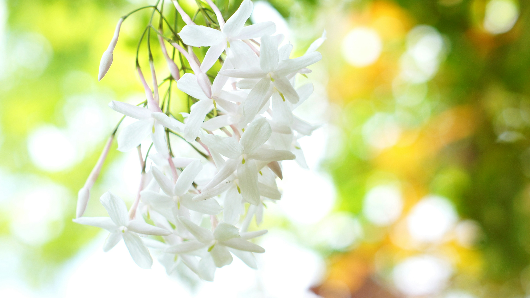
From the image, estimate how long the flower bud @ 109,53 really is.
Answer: 1.6 cm
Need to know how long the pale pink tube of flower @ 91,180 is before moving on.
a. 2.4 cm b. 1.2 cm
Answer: a
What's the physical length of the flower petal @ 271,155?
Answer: 1.1 cm
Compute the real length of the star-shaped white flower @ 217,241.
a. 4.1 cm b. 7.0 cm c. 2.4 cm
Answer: c
